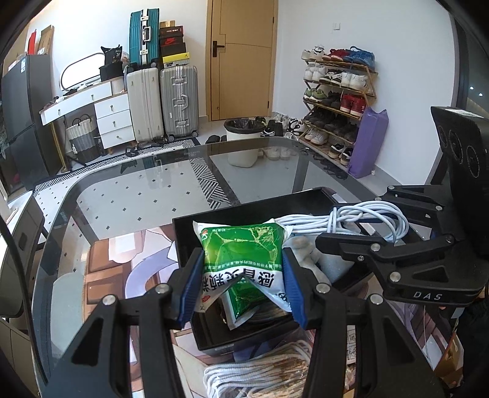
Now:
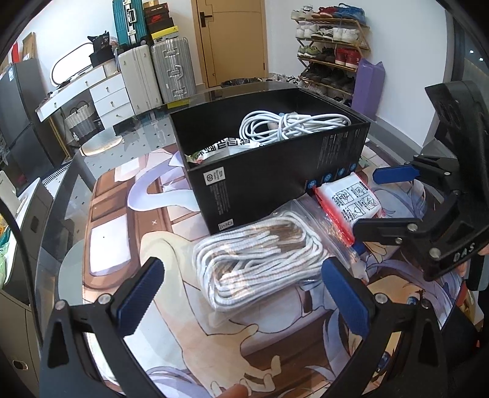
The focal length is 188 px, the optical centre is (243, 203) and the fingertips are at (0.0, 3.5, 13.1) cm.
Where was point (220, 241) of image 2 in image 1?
[229, 374]
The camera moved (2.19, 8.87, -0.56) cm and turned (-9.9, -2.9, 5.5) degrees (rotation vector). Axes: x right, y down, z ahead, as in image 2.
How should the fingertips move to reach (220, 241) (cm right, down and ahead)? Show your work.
Same point in image 1: (229, 374)
Lens distortion: too large to triangulate
Depth ~ 13.1 cm
Right of the camera = (x - centre x) * depth / focal length = (220 - 243) * 13.1 / 188 = -1.6 cm
Down from the camera = (y - centre y) * depth / focal length = (241 - 203) * 13.1 / 188 = 2.6 cm
From the fingertips = (right, down, depth) - fingertips = (-1.6, 2.6, 13.1) - (0.0, 3.5, 13.1) = (-1.6, -0.9, 0.0) cm
If I closed now, would that point be between the fingertips? yes
